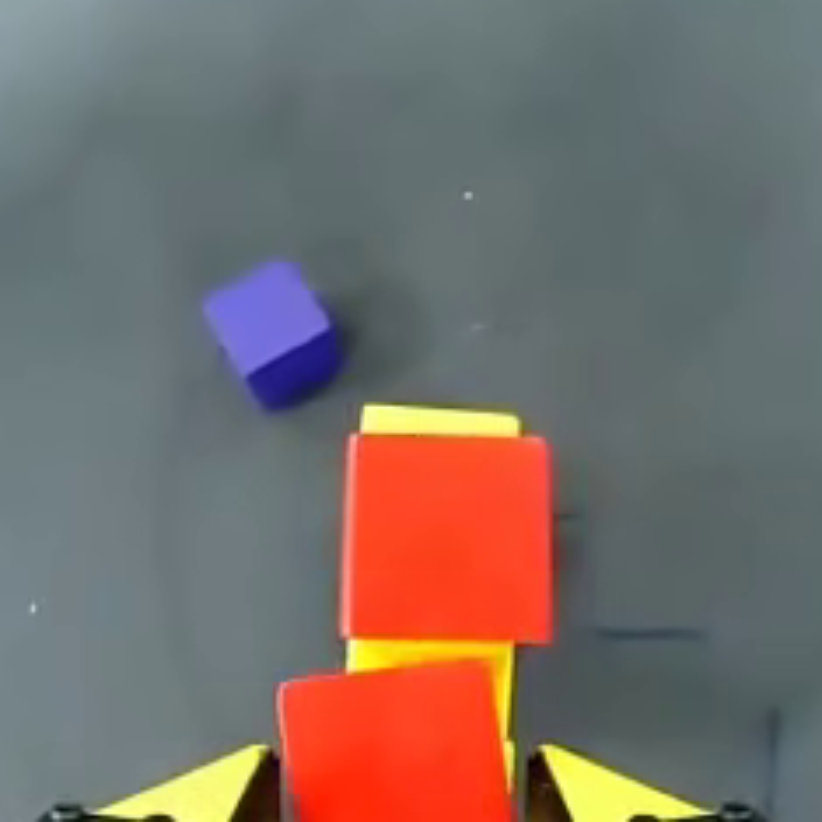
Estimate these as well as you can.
Q: From the camera, how far is the purple cube located at <271, 323>? Round it. Tell me briefly.
A: 8 inches.
